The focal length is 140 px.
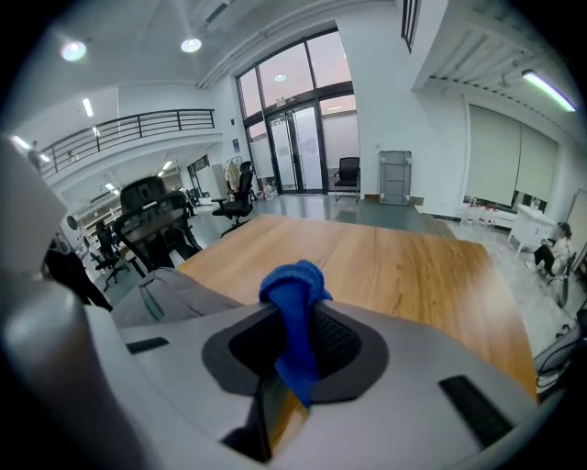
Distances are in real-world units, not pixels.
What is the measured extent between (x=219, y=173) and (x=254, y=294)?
5.86 metres

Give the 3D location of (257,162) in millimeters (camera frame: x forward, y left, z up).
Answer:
(4496, 1292, 2377)

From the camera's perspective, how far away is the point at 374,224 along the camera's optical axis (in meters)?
2.01

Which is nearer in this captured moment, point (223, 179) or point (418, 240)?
point (418, 240)

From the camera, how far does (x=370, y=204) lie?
2749 mm

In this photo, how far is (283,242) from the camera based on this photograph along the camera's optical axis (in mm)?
471

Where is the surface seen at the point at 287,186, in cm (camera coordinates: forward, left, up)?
(434.3, 21.2, 141.5)

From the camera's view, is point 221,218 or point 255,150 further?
point 255,150

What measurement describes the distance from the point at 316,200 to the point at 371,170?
1.47m

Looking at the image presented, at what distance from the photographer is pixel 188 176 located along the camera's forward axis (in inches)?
213.50

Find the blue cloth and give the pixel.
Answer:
[294,292]

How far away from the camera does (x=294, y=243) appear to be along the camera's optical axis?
45.4cm

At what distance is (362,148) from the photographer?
254.1 centimetres

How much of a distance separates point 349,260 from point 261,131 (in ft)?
16.15

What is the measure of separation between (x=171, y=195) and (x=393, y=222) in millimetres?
2730

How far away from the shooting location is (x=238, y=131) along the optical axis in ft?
12.62

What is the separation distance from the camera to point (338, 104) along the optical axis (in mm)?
2518

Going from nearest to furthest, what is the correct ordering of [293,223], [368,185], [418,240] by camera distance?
[418,240], [293,223], [368,185]
